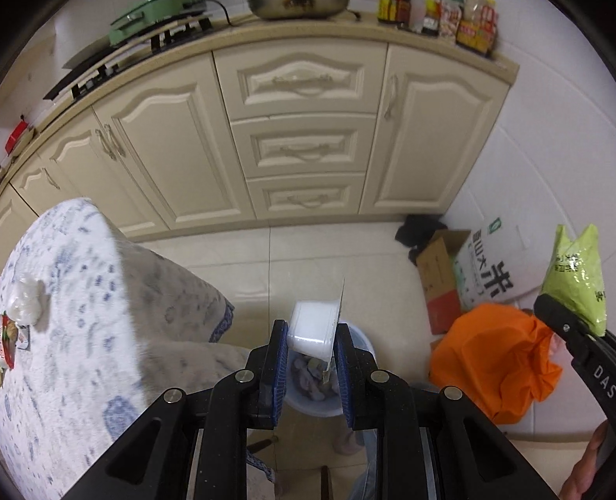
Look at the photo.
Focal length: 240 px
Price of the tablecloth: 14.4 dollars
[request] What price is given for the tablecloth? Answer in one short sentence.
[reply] The tablecloth's price is given as 14.4 dollars.
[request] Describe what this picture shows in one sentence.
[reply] A black gripper holds a white object above a round bin on a tiled kitchen floor, with cream cabinets behind it, a table with a blue-and-white floral cloth on the left and an orange bag on the right.
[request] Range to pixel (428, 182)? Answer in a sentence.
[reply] From the lens, pixel (428, 182) is about 0.801 meters away.
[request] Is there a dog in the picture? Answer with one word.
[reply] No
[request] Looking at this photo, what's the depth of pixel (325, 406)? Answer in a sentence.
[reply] In camera coordinates, pixel (325, 406) has a depth of 0.550 meters.
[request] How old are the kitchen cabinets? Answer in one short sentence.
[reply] I can't tell how old the cabinets are from the photo.
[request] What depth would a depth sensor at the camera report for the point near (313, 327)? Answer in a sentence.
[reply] The camera sees the point near (313, 327) at a depth of 0.115 meters.
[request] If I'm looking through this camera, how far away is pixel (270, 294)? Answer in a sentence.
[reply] The depth of pixel (270, 294) is 0.885 meters.
